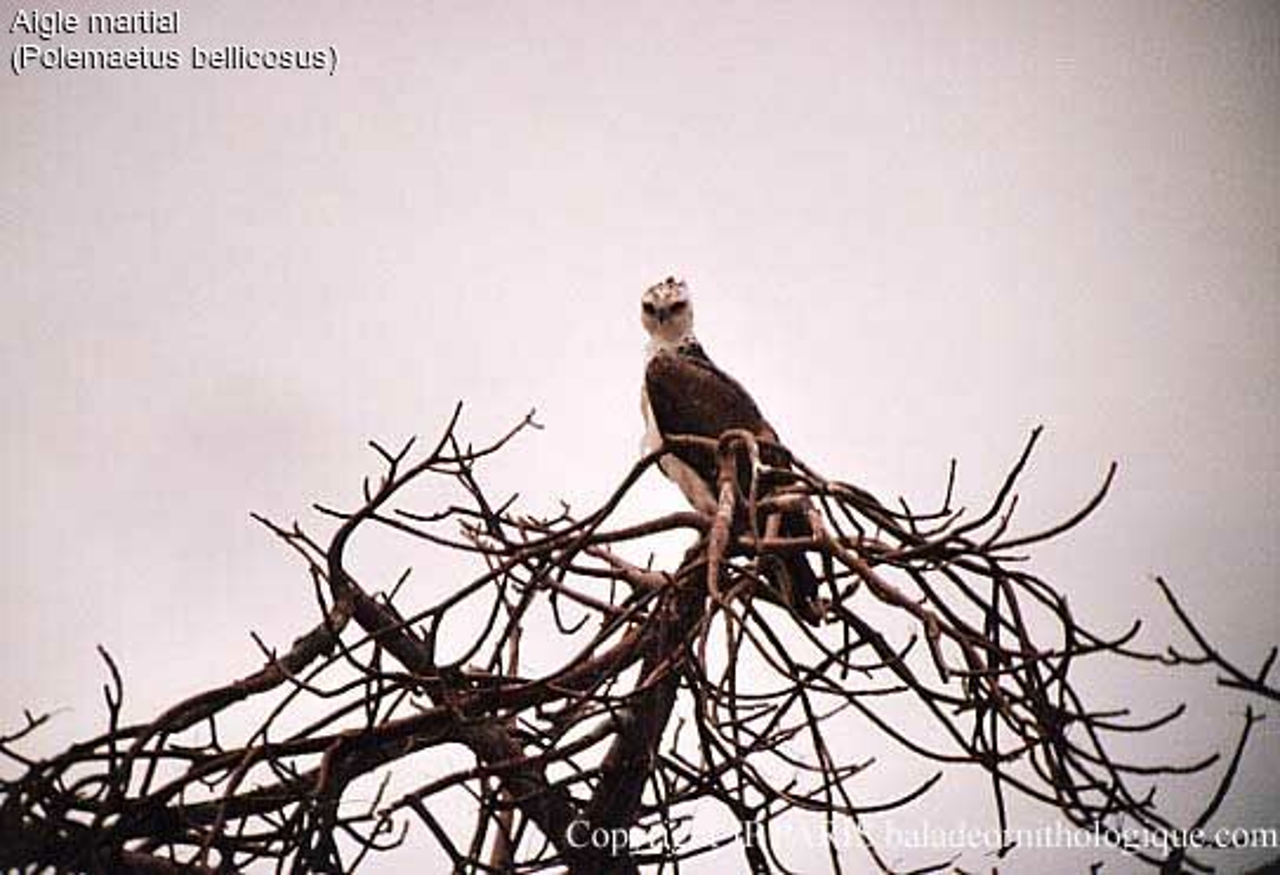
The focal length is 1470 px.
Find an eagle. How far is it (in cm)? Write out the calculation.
Position in the image: (710, 416)
Endpoints: (642, 295), (814, 623)
Apparent size = sqrt((814 - 642)^2 + (623 - 295)^2) = 370 px
True size ≈ 77.0 cm
Depth = focal length * true size / apparent size = 1470 * 77.0 / 370 = 305.9 cm
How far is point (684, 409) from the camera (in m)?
3.053
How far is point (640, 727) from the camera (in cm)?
194.5
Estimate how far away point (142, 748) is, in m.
1.810
